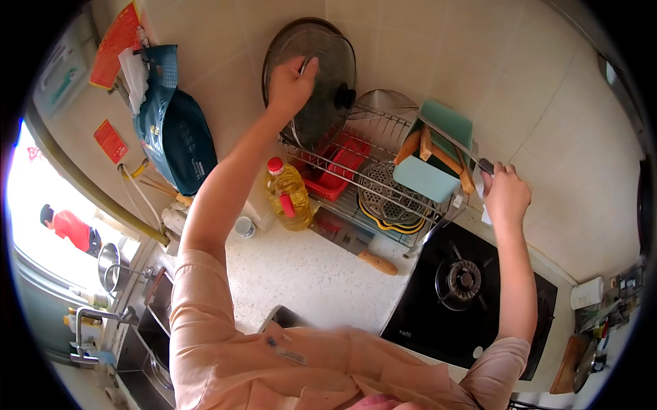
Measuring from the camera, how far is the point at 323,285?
0.590 m

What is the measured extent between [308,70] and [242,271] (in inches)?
23.53

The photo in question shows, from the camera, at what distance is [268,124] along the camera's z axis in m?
0.251

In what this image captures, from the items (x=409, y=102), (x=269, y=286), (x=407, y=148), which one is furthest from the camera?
(x=269, y=286)

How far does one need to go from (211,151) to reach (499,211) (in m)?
0.477

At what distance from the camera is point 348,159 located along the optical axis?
57.6 centimetres

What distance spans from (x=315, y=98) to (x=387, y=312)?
60.5cm

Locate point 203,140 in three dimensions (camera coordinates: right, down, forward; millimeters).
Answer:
(-213, -114, 284)

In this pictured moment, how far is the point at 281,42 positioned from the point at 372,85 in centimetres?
31.3

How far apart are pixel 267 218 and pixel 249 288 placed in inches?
9.20

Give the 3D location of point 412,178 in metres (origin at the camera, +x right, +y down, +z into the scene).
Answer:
(0.159, -0.062, 0.398)

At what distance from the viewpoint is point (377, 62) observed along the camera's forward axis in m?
0.449

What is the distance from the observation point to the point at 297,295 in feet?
1.890

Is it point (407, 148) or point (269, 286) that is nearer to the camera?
point (407, 148)

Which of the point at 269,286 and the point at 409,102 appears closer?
the point at 409,102

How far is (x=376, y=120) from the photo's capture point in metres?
0.522

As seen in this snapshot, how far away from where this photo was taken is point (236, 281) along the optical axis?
0.601 m

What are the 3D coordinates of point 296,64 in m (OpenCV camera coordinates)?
(-0.053, -0.208, 0.246)

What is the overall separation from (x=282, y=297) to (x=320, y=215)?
0.297 meters

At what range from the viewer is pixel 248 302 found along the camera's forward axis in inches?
22.24

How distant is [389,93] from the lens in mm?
410

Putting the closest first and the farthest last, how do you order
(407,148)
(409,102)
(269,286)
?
(407,148)
(409,102)
(269,286)
